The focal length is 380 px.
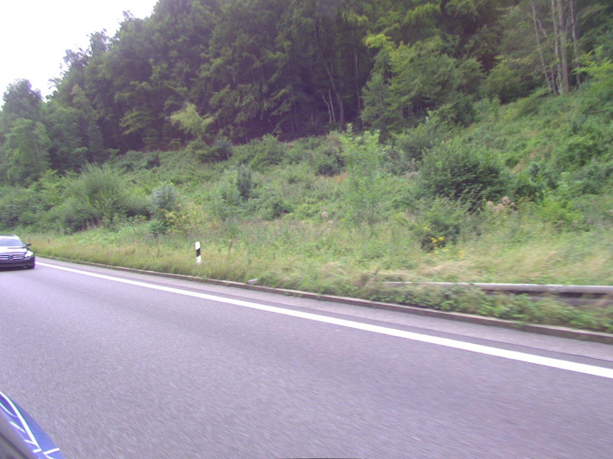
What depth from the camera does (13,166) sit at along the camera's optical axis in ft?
233

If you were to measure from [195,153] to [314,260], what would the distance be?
189 feet

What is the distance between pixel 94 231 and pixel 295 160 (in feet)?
105

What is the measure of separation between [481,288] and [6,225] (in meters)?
66.3

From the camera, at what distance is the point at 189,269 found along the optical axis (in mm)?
12278

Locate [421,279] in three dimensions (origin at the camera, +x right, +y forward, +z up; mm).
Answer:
(2172, 7130, -910)

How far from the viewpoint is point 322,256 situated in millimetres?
11866

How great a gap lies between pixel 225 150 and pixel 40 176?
3354 centimetres

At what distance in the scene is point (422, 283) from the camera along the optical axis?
7026 mm

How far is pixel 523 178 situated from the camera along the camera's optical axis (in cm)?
2330

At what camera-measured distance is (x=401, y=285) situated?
7203mm

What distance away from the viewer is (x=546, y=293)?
561 centimetres

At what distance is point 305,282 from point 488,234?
5.55 meters

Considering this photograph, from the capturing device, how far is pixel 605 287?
5135 mm

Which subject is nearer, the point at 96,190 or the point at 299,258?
the point at 299,258

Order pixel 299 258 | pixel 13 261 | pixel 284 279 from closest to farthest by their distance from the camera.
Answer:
pixel 284 279 < pixel 299 258 < pixel 13 261

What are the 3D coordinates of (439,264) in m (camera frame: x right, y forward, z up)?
(2.85, 8.06, -0.73)

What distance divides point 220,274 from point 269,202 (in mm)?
22401

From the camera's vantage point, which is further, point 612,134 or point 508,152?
point 508,152

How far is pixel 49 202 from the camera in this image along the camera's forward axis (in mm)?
53150

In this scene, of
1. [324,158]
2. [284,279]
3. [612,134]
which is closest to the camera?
[284,279]

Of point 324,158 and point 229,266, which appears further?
point 324,158

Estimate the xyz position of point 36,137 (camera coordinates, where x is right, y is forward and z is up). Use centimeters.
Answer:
(-4673, 6842, 1557)
